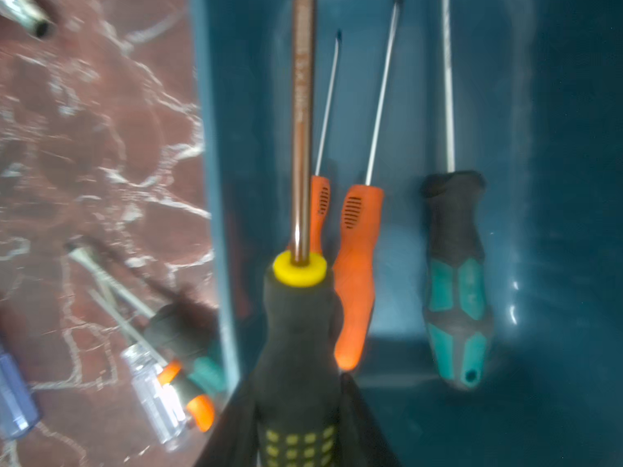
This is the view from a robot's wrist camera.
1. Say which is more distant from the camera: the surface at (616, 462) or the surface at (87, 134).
the surface at (87, 134)
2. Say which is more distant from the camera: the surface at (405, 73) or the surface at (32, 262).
the surface at (32, 262)
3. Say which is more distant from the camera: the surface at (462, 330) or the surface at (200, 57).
the surface at (462, 330)
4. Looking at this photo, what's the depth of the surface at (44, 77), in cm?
16.9 cm
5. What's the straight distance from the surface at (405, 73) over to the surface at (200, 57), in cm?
10.9 cm
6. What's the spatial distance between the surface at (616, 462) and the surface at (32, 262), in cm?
33.5 cm
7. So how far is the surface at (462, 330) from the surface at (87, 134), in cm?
24.9 cm
